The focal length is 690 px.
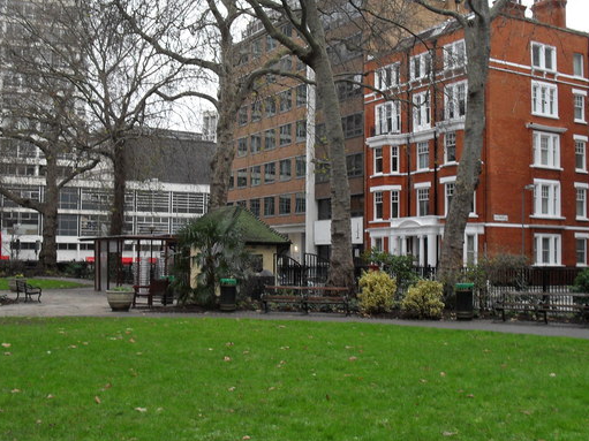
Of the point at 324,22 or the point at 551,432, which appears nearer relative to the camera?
the point at 551,432

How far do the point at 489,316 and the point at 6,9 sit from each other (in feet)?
106

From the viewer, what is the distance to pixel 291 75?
28927 mm

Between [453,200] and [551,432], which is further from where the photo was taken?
[453,200]

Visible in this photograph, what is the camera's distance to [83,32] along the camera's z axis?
110 feet

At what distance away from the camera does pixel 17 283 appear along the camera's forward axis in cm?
2533

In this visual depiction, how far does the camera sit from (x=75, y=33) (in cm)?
3203

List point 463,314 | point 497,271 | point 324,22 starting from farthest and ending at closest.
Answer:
point 324,22 > point 497,271 > point 463,314

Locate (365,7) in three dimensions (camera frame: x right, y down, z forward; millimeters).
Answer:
(2785, -8311, 26857)

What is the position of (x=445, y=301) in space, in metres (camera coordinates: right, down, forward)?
(4.38, 2.34, 19.98)

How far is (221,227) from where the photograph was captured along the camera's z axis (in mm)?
21046

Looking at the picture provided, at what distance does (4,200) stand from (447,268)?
208ft

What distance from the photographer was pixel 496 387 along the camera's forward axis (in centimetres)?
845

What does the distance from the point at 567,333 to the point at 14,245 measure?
224 feet

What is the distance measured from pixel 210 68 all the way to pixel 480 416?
23857 millimetres

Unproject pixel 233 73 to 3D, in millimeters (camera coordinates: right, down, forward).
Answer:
(-2635, -6363, 29674)

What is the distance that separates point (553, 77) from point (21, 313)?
1504 inches

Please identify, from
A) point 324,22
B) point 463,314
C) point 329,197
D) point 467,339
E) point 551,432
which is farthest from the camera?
point 329,197

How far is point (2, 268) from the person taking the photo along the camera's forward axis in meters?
46.6

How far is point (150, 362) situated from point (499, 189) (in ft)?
117

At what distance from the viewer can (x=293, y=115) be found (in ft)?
209

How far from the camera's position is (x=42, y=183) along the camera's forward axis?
78413 mm

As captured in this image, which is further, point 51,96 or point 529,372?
point 51,96
